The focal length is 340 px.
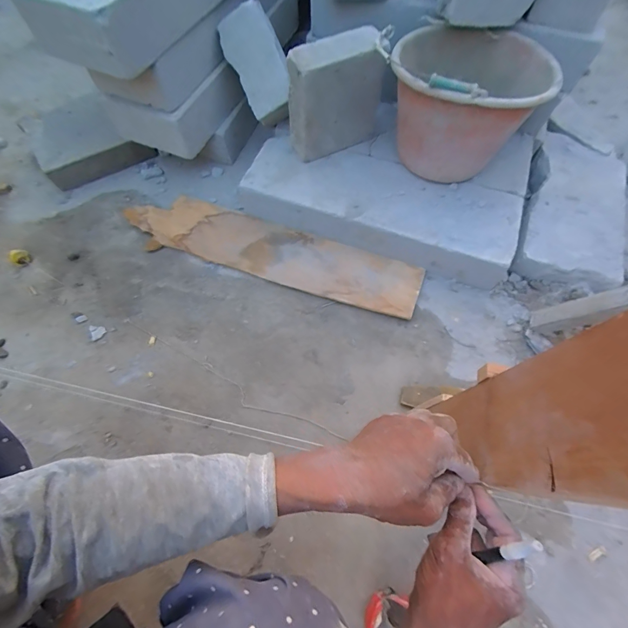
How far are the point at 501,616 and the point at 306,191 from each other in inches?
28.66

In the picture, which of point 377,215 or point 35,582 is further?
point 377,215

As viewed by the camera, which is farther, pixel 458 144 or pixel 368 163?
pixel 368 163

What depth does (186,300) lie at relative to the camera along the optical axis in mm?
746

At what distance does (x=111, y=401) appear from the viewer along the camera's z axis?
2.109ft

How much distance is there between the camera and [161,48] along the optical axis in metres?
0.616

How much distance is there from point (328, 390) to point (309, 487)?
1.376 ft

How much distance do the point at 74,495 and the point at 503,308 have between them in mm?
788

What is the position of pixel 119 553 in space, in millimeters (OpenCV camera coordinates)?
(-136, 167, 233)

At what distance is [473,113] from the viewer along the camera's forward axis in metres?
0.588

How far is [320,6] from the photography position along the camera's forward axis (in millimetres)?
785

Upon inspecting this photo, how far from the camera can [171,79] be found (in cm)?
66.3

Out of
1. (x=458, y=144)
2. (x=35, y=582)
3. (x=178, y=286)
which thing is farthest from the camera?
(x=178, y=286)

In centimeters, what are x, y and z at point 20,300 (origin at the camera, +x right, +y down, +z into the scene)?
(-65.2, -2.9, 74.6)

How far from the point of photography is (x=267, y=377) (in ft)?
2.172

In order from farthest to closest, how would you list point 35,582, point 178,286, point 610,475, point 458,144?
1. point 178,286
2. point 458,144
3. point 35,582
4. point 610,475

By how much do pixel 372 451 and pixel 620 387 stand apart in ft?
0.542

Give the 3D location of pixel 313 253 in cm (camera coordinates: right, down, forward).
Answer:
(-0.2, -14.2, 78.2)

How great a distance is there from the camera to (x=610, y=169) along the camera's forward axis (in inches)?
32.90

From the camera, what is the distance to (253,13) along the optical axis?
70.2 cm

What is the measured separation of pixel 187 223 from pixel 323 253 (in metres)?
0.347

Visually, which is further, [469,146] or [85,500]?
[469,146]
